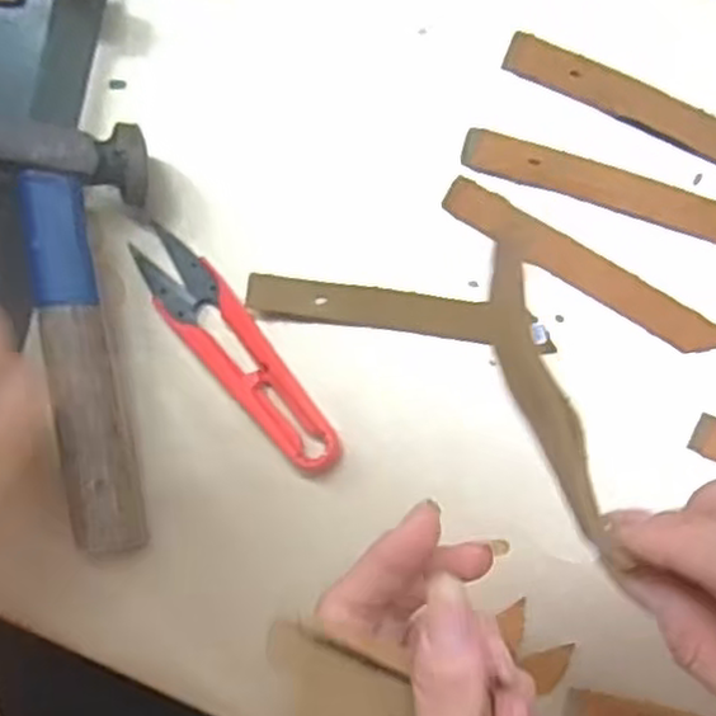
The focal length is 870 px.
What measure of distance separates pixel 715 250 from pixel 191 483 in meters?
0.232

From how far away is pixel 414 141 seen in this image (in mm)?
375

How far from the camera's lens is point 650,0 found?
36.6 centimetres

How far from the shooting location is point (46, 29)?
1.288 ft

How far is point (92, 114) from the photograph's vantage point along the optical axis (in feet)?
1.317

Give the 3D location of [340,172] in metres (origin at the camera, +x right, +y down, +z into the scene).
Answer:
(-0.004, -0.072, 0.381)

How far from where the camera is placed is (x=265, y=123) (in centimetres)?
39.2

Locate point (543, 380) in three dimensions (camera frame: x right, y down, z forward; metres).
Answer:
(0.075, 0.009, 0.347)

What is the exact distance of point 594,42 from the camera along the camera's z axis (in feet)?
1.203

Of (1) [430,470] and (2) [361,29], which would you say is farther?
(2) [361,29]

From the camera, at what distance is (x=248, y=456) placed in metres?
0.368

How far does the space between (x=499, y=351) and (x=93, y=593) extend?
19.4cm

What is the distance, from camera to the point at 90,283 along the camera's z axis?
37.0 centimetres

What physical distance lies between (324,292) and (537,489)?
0.118 m

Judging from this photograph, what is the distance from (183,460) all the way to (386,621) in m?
0.138

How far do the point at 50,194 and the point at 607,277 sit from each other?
8.34 inches

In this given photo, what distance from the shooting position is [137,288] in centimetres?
38.6

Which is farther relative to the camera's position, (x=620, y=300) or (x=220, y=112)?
(x=220, y=112)

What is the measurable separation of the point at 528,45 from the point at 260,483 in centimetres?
20.7

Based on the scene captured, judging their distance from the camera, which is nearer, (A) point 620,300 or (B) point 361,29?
(A) point 620,300

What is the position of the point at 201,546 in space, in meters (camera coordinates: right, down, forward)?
(-0.063, 0.079, 0.366)
